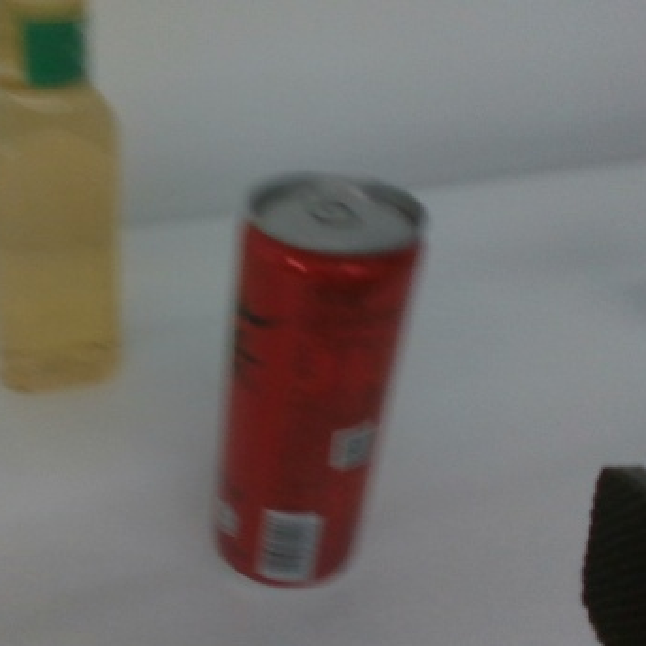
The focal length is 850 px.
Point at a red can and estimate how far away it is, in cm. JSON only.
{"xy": [332, 236], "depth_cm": 24.7}
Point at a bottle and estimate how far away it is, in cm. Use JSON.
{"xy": [42, 125], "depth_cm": 34.2}
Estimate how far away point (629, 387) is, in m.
0.431
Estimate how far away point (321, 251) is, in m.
0.240
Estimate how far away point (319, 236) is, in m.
0.246
